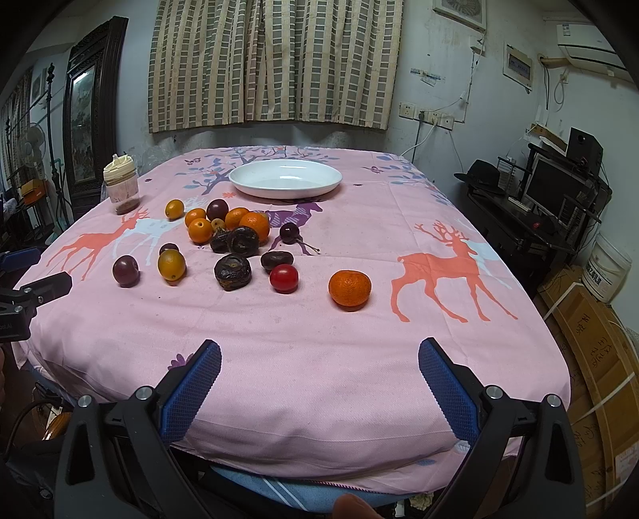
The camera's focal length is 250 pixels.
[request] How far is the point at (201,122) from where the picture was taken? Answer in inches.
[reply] 43.4 in
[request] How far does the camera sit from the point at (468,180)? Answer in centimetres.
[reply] 109.6 cm
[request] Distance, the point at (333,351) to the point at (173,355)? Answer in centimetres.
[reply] 13.7 cm
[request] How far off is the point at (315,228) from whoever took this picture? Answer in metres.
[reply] 0.384 m
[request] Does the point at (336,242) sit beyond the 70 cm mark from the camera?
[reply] no
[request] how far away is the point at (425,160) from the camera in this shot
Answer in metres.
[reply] 1.254 m
